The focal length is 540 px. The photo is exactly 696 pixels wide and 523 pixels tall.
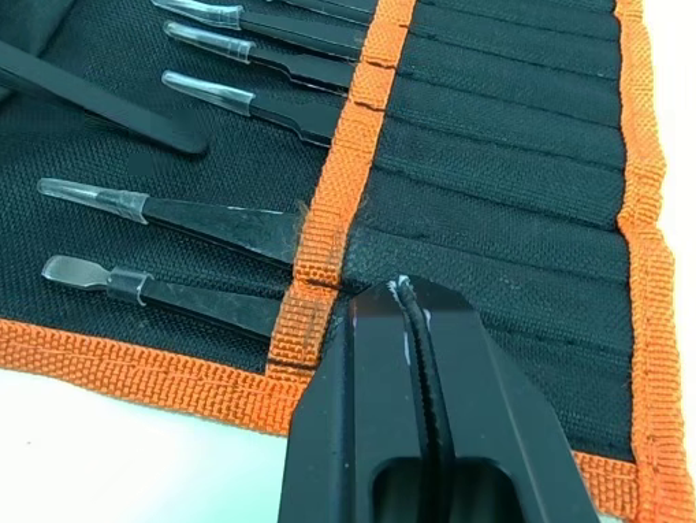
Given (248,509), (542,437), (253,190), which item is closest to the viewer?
(542,437)

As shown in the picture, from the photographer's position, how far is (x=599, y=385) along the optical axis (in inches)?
3.87

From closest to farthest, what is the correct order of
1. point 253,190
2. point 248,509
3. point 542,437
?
point 542,437
point 248,509
point 253,190

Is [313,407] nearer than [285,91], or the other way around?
[313,407]

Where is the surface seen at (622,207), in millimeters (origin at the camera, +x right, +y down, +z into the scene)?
(61, -12, 118)

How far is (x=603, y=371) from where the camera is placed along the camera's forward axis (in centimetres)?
9.9

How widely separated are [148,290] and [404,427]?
0.208ft

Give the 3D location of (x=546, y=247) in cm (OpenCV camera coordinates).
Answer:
(4.2, -0.3, 11.3)

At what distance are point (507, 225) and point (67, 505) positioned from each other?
0.099m

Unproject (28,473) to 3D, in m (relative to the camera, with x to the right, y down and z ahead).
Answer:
(-0.056, 0.037, 0.093)

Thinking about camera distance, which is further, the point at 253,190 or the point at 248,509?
the point at 253,190

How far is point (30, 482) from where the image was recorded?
92 millimetres

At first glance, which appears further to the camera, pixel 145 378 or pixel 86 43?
pixel 86 43

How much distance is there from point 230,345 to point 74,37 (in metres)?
0.095

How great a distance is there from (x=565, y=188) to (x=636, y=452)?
0.185 ft

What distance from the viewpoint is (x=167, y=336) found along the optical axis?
102 mm

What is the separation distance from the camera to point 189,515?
3.55 inches

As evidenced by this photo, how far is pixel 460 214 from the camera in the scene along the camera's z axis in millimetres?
117

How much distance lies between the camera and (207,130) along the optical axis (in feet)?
0.411

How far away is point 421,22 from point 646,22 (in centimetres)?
6.4

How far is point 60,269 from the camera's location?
105 millimetres

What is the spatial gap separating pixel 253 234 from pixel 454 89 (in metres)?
0.065

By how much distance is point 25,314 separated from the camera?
0.103 meters
